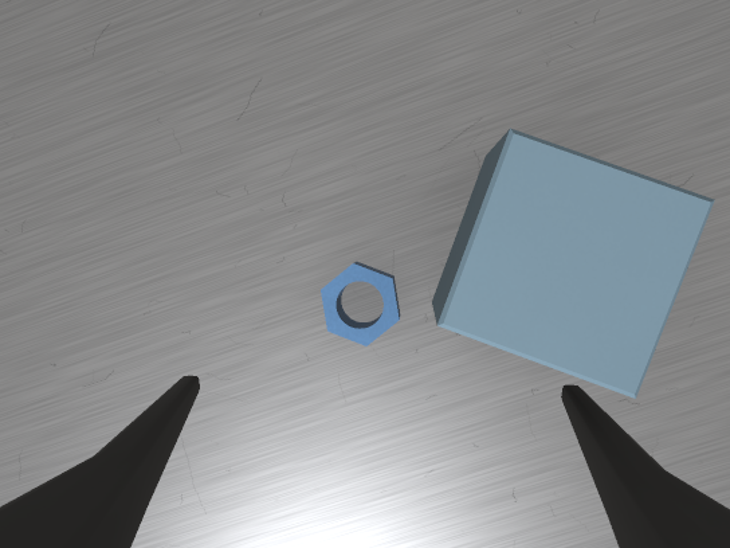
In this picture, how far from the camera is the block at [569, 261], in metres?
=> Approximately 0.110 m
Distance between the point at [222, 430] and the block at [569, 261] please
In metres, please.
=> Approximately 0.109 m
Distance between the nut at [344, 320] and the point at [329, 343] please
In metres, please.
=> Approximately 0.012 m
Can you tell how far the point at [380, 265] is from the camera, in metres?
=> Approximately 0.157 m
distance camera the point at [274, 109]
In metres, please.
=> Approximately 0.156 m
